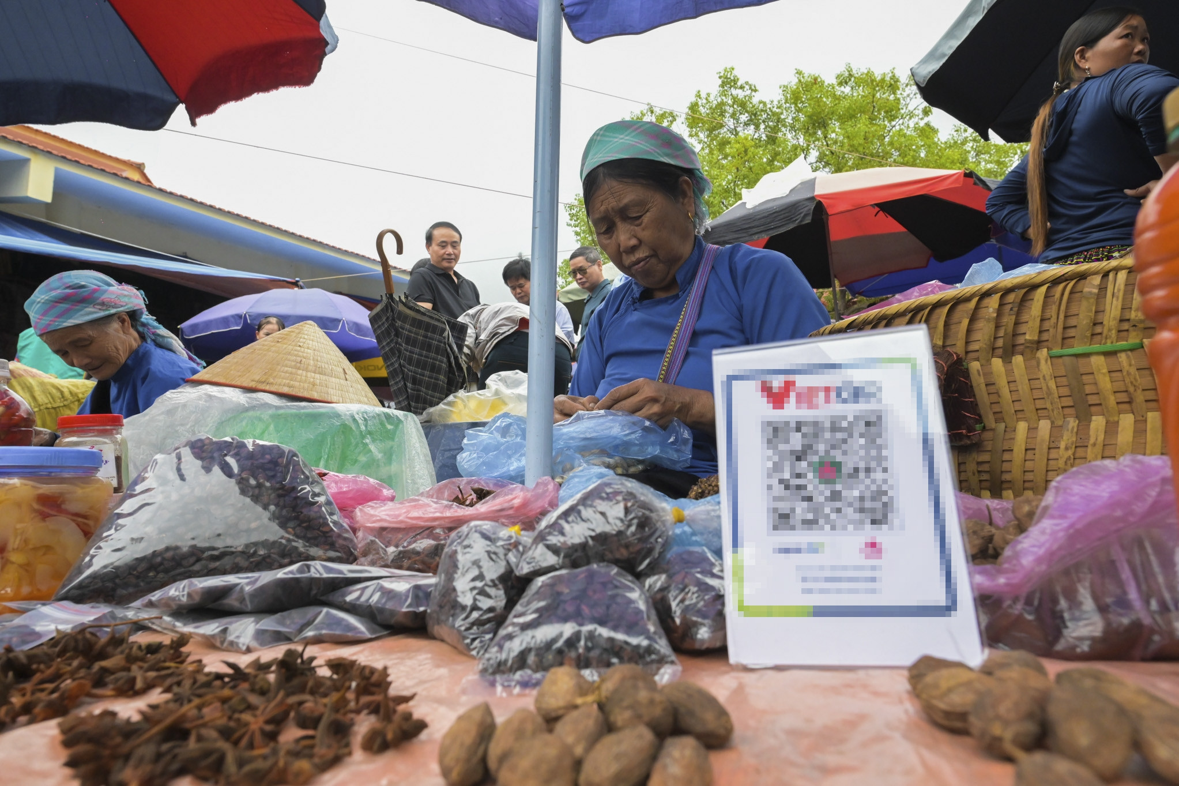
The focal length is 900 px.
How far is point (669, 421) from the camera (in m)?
1.00
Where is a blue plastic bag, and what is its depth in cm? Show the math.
Pixel: (577, 446)
Endpoints: (459, 455), (690, 441)
Size in pixels = √((690 − 459)² + (455 − 441)²) = 231 px
Real size ≈ 25.9 cm
Depth = focal length × real size ÷ size in pixels = 900 × 25.9 ÷ 231 = 100.9 cm
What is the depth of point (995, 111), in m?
1.58
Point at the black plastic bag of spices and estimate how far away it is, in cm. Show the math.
Pixel: (210, 520)
Endpoints: (61, 583), (326, 492)
Size in pixels = √((326 − 61)² + (583 − 492)²) = 280 px
Real size ≈ 23.9 cm
Depth = focal length × real size ÷ size in pixels = 900 × 23.9 ÷ 280 = 76.8 cm
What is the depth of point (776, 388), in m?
0.56
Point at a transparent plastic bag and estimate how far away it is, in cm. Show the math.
Pixel: (292, 428)
Endpoints: (128, 418), (428, 451)
Size in pixels = √((428 − 128)² + (451 − 418)²) = 302 px
Real size ≈ 40.7 cm
Depth = focal length × real size ÷ size in pixels = 900 × 40.7 ÷ 302 = 121.3 cm
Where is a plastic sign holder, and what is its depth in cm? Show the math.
Pixel: (840, 504)
Endpoints: (814, 339), (866, 665)
Size in pixels = √((866 − 814)² + (665 − 339)²) = 330 px
Real size ≈ 19.9 cm
Depth = focal length × real size ÷ size in pixels = 900 × 19.9 ÷ 330 = 54.3 cm
